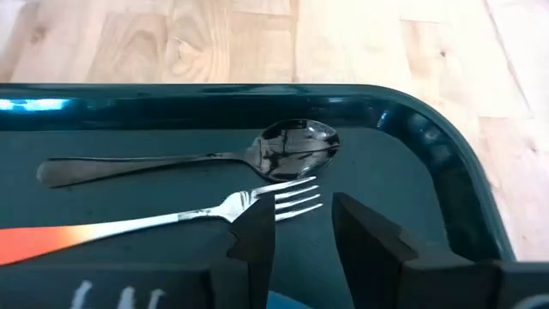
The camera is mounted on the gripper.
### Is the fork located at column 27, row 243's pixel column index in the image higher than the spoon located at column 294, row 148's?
no

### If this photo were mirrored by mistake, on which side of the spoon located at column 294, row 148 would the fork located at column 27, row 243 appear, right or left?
right

